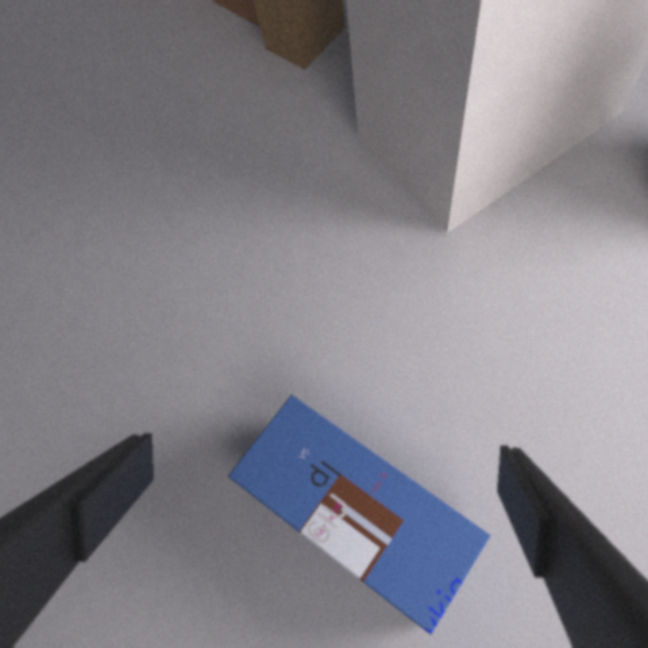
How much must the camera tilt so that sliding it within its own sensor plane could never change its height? 24°.
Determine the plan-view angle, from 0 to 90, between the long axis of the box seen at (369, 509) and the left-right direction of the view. 37°.
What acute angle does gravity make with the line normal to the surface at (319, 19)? 90°.
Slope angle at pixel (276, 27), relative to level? 90°.
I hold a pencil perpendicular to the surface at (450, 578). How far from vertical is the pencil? 0°.
